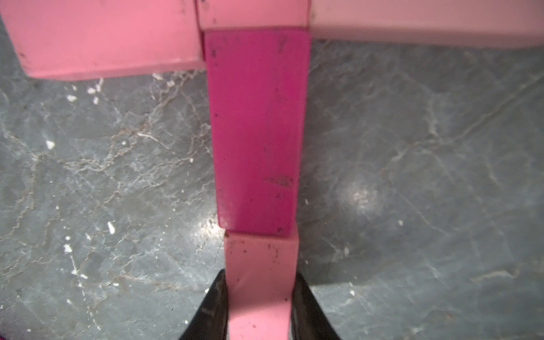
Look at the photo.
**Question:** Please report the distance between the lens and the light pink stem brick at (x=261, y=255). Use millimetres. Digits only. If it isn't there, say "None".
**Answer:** 75

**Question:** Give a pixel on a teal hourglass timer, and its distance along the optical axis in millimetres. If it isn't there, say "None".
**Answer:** None

